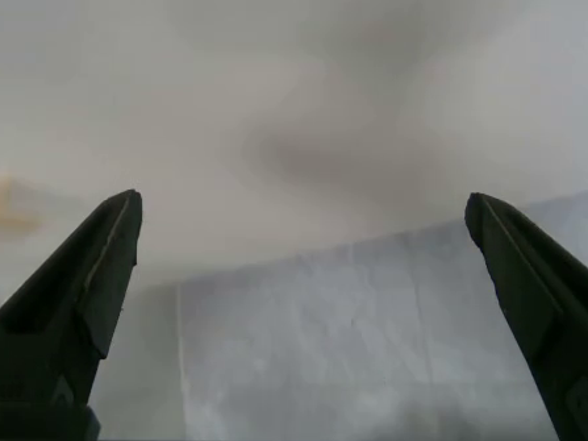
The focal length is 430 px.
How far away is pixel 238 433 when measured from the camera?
831 mm

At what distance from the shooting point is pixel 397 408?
0.667 metres

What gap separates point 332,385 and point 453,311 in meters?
0.242

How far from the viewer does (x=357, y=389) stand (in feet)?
2.326

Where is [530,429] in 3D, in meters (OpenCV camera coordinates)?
(0.304, 0.269, 0.568)

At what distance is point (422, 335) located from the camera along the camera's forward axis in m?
0.663

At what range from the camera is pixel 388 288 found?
2.307ft

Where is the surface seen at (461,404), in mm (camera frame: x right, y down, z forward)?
(234, 259, 618)

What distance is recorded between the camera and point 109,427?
0.761 meters

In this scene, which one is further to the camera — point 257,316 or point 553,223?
point 257,316

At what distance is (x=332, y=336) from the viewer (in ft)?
2.461

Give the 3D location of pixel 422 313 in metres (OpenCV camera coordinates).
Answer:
(0.195, 0.142, 0.667)

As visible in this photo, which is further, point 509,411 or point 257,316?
point 257,316

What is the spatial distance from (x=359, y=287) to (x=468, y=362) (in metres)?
0.197

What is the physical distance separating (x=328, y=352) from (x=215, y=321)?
274 mm

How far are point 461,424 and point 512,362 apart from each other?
0.375ft

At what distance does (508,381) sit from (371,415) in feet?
0.701

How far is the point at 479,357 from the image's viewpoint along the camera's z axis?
0.613m

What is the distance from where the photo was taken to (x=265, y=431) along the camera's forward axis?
797mm

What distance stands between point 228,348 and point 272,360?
114mm
